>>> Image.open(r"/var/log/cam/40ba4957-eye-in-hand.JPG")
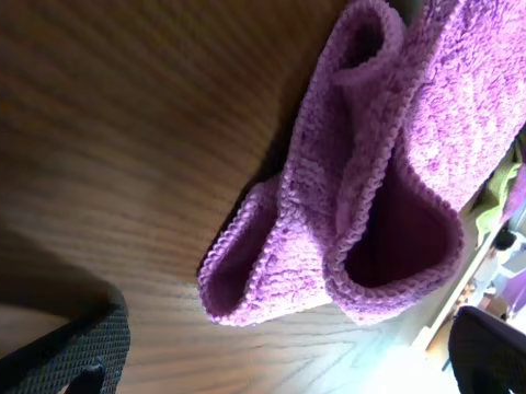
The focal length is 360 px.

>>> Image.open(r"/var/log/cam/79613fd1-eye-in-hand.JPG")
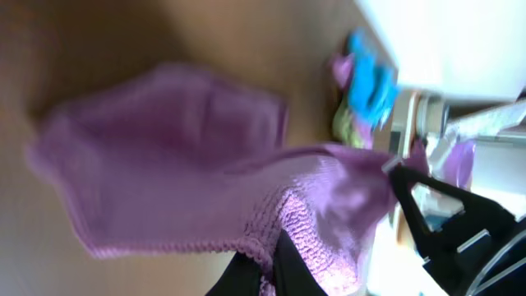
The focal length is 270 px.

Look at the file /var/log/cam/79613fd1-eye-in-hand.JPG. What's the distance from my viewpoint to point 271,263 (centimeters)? 7.2
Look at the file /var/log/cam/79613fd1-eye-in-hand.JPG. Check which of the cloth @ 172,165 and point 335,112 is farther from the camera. point 335,112
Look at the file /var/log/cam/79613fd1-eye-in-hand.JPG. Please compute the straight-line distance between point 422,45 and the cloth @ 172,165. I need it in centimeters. 81.1
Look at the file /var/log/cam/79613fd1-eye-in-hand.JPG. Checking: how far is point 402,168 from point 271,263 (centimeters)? 20.8
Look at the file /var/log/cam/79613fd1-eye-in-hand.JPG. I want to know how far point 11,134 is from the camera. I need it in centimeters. 16.1
